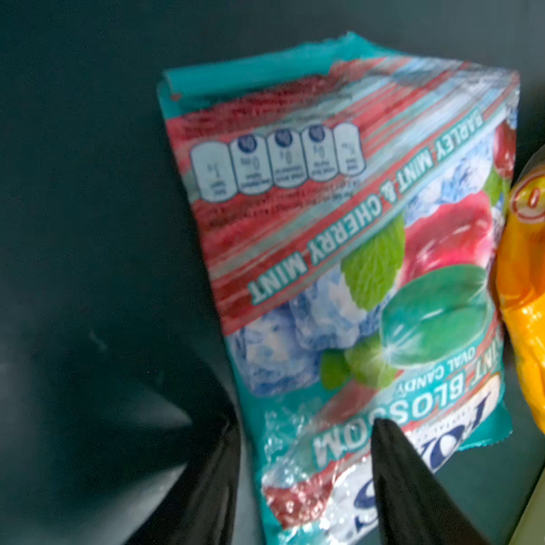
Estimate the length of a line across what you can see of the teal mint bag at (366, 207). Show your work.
Actual size: about 13.6 cm
Edge pixels: (326, 40), (430, 467)
Size in pixels = sqrt((430 - 326)^2 + (467 - 40)^2) = 439 px
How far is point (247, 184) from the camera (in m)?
0.066
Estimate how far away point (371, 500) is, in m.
0.102
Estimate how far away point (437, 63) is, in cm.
8.8
